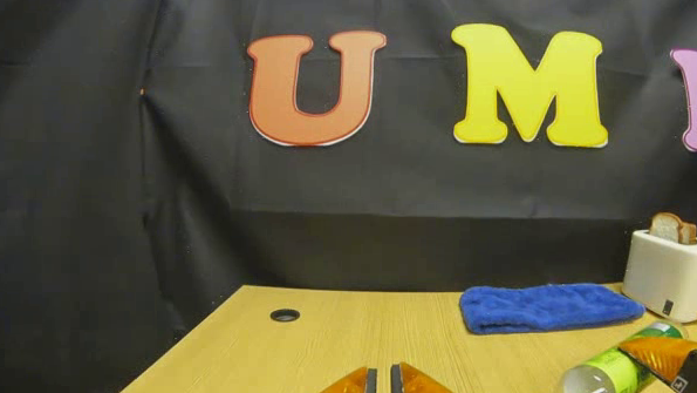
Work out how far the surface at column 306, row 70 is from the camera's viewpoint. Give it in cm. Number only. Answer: 77.9
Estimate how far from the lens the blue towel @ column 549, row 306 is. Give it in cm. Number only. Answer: 54.7
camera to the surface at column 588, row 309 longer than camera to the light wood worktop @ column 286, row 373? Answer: yes
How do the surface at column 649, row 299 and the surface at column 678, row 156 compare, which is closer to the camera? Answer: surface at column 649, row 299
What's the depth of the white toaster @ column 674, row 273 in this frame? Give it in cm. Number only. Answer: 44.1
